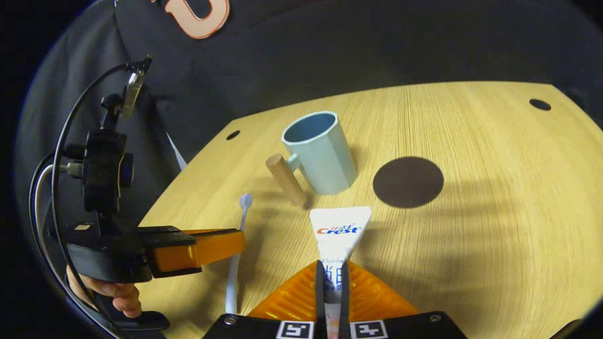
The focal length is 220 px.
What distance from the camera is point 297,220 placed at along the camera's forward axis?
0.920 feet

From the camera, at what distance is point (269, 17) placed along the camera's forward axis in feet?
1.377

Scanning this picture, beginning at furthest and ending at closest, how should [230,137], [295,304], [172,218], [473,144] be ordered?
[230,137] > [172,218] > [473,144] > [295,304]

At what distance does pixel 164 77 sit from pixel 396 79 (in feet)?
2.779

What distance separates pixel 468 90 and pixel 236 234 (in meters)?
0.543

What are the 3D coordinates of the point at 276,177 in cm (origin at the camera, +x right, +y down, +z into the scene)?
(-3.0, 1.0, 25.0)

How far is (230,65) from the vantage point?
594 millimetres

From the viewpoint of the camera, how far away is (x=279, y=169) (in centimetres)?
24.3

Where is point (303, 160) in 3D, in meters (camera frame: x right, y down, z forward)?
(0.003, -0.013, 0.262)

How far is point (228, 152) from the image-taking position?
57.2cm

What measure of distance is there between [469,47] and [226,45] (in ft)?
2.208

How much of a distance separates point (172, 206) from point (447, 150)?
624 millimetres

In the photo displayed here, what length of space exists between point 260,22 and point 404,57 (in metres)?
0.390

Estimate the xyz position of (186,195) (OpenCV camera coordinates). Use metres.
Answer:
(-0.300, 0.075, 0.492)

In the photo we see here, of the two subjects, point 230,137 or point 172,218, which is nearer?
point 172,218

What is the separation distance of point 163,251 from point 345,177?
0.770ft

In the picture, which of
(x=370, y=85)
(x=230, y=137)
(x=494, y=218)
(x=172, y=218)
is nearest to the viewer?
(x=494, y=218)

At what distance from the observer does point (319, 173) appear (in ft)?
0.884

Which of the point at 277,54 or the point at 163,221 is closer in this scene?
the point at 163,221

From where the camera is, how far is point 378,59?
0.431 metres

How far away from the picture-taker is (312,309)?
7.9 centimetres

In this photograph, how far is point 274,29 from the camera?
45.1cm
